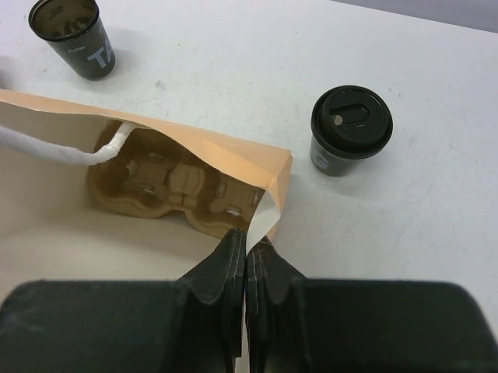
Input: Does the brown pulp cup carrier have to move left or right to be centred horizontally in the picture?
Output: right
Input: Relative to the brown pulp cup carrier located at <154, 179>, where is the black lid located at <352, 120> along the camera's left/right, up/down and forward/back axes?
Output: right 21.3 centimeters / up 6.2 centimeters / back 1.3 centimeters
Input: Is the black lid narrow enough for gripper fingers that max out at 5 centimeters?
Output: nope
